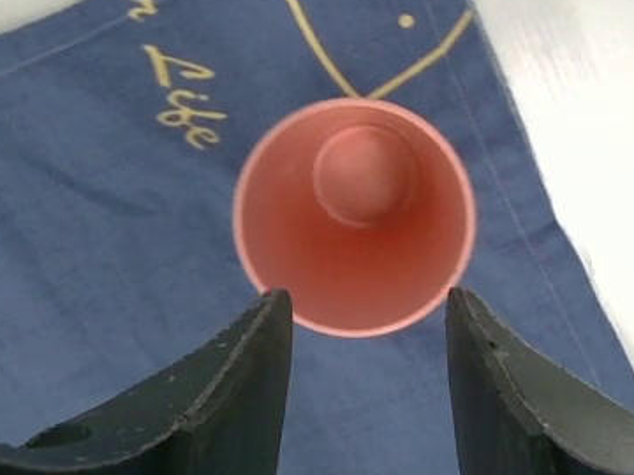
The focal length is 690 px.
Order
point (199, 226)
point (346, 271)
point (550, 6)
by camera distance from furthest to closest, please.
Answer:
point (199, 226) > point (550, 6) > point (346, 271)

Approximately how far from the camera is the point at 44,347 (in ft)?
1.346

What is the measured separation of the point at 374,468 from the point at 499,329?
0.315m

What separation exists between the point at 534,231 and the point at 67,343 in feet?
0.882

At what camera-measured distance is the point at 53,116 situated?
377 mm

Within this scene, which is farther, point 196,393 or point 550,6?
point 550,6

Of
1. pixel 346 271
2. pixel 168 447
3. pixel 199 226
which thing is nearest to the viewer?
pixel 168 447

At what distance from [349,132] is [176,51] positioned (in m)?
0.099

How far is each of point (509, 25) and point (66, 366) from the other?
12.26 inches

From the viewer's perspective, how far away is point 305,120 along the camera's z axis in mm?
251

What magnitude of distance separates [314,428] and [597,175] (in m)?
0.214

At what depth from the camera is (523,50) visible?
0.350 m

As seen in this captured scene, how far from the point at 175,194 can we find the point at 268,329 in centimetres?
27.3

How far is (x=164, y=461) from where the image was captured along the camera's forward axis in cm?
6.7

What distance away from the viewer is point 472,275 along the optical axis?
0.371 m

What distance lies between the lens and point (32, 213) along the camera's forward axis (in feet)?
1.291

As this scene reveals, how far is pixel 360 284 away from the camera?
302 mm

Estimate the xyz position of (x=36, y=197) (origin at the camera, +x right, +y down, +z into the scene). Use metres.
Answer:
(-0.152, -0.022, 0.391)

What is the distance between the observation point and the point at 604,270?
369mm

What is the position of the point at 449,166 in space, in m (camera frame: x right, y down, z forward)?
(0.049, -0.026, 0.250)

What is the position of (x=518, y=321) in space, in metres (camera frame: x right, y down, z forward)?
(0.111, 0.046, 0.374)

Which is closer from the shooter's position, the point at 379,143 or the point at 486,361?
the point at 486,361

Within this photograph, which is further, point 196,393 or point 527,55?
point 527,55
